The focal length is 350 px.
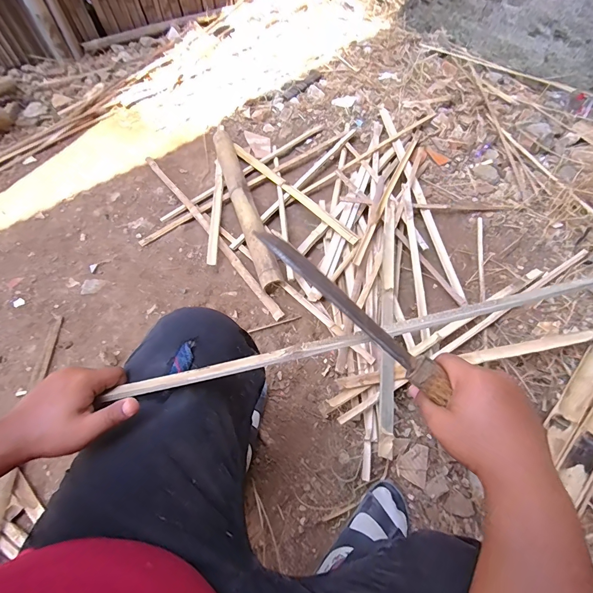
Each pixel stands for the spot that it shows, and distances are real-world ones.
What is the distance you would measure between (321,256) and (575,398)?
2.367 ft

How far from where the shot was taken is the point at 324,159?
51.27 inches

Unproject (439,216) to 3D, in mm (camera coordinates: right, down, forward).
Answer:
(491, -273, 1195)

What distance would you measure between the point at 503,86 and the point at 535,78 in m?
0.200

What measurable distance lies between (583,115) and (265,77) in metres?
1.431

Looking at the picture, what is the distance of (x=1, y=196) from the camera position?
52.15 inches

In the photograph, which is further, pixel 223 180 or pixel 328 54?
pixel 328 54

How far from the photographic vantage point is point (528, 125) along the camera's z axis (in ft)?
4.421

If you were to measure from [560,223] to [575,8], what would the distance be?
105.9 centimetres

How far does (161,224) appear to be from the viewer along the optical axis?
1.180 metres

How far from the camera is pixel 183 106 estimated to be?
5.360ft

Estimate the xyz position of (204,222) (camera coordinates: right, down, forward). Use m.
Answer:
(-0.302, -0.241, 1.142)

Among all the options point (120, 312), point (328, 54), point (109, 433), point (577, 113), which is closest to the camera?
point (109, 433)

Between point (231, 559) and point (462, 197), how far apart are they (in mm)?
1244

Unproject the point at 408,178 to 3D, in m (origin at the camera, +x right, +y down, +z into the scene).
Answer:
(0.389, -0.410, 1.212)

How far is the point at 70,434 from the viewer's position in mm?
353

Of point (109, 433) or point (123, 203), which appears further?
point (123, 203)

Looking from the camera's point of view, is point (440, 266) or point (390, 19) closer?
point (440, 266)

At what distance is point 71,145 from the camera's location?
5.112 ft

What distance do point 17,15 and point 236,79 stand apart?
54.79 inches

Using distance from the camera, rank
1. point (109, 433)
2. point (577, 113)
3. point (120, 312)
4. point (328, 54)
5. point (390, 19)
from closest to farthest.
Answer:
point (109, 433)
point (120, 312)
point (577, 113)
point (328, 54)
point (390, 19)

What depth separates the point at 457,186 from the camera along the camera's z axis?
1.253 meters

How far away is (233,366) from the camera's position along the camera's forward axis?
389 millimetres
